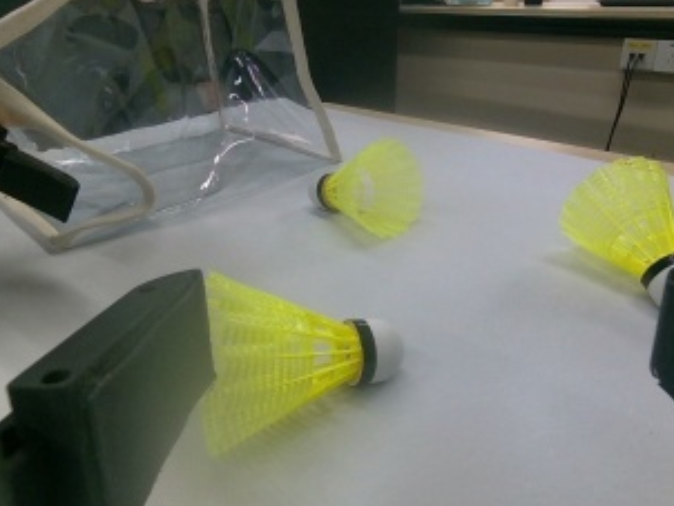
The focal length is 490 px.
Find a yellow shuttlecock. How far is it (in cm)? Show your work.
Position in the image: (619, 219)
Opposite edges: (604, 259), (669, 194)
Apparent span = sqrt((669 - 604)^2 + (259 - 194)^2) = 92 px
Physical span: about 4.7 cm
Distance from the camera = focal length * physical span / apparent span = 490 * 4.7 / 92 = 25.0 cm
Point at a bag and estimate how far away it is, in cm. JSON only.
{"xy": [143, 83], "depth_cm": 34.9}
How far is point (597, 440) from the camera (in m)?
0.176
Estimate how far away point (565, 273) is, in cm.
27.7
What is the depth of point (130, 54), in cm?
33.0
